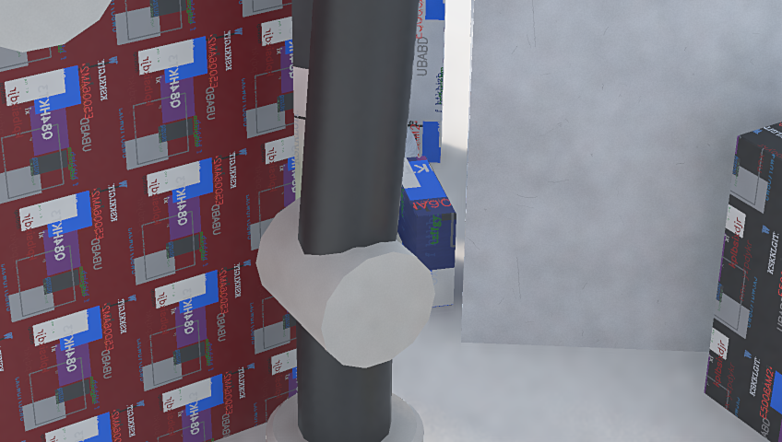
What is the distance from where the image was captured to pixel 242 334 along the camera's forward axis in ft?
3.036

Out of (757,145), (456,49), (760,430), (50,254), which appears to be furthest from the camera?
(456,49)

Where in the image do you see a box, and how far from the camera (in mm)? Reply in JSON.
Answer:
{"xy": [429, 226], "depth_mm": 1044}

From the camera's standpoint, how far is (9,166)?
0.798 m

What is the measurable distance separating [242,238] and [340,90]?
14.3cm

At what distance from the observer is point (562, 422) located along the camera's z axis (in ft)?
3.181

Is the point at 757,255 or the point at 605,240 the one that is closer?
the point at 757,255

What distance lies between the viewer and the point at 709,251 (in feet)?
3.278

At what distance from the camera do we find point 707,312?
1.021 metres

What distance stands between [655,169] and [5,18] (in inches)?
20.04

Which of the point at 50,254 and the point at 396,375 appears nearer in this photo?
the point at 50,254

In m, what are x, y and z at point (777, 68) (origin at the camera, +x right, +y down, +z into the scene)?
(0.221, -0.087, 0.937)

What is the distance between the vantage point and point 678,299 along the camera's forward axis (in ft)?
3.338

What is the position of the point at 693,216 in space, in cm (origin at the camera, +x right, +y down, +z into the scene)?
(18.2, -0.2, 98.8)

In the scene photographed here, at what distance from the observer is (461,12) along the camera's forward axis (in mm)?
1514

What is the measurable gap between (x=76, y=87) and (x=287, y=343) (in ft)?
0.725

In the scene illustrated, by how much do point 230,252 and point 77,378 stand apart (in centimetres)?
10.6

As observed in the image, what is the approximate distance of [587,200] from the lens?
3.235ft
